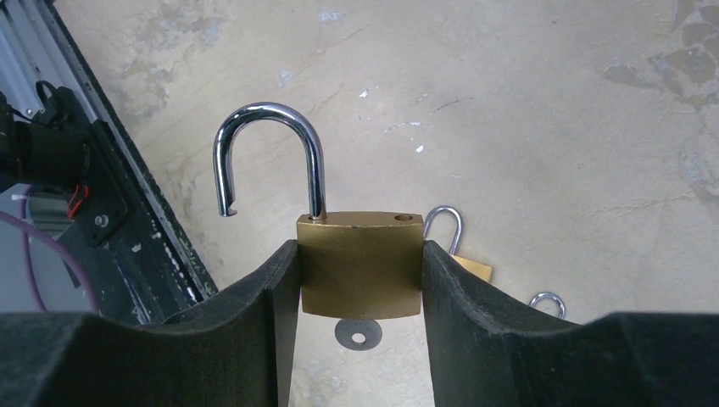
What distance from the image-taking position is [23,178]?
354mm

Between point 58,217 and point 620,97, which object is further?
point 58,217

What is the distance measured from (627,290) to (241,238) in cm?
31.5

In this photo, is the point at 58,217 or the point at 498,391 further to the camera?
the point at 58,217

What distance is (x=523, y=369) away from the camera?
5.2 cm

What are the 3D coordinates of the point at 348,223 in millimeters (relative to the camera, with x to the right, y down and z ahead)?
(-7, 5, 137)

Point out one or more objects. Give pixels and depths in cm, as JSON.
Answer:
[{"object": "brass padlock", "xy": [360, 267], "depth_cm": 13.8}]

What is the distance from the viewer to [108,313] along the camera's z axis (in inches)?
15.30

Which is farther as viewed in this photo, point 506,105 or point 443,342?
point 506,105

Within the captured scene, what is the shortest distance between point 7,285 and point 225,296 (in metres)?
0.544

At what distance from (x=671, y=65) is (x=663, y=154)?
62 mm

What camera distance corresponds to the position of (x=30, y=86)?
1.537 feet

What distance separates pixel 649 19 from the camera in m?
0.255

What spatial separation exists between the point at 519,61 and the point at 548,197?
10.7 centimetres

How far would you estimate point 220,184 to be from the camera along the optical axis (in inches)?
5.16

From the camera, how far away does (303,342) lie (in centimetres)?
32.1

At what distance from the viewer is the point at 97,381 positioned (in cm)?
3.7

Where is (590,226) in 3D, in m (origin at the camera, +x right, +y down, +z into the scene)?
(0.157, 0.012, 0.257)
